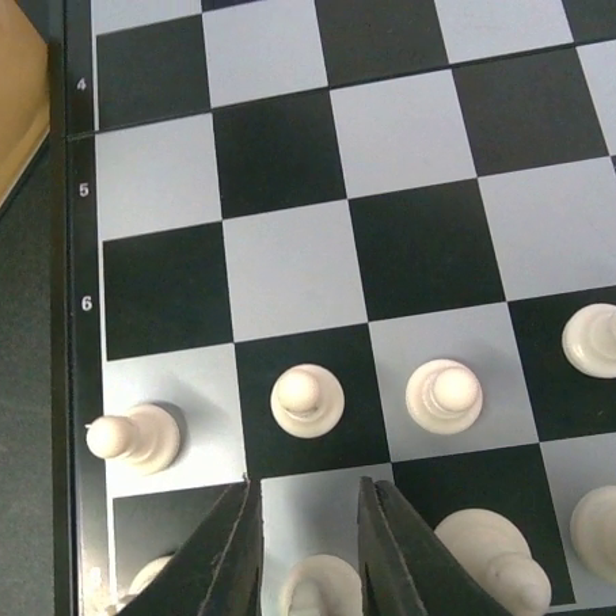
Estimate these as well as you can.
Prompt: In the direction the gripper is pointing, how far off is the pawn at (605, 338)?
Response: 26 millimetres

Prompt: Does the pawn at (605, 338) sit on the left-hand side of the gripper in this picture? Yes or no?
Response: no

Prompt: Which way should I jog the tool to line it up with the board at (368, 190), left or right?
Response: right

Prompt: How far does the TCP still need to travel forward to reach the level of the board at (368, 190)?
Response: 61 millimetres

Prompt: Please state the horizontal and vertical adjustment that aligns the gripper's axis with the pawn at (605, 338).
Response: right: 61 millimetres and up: 22 millimetres

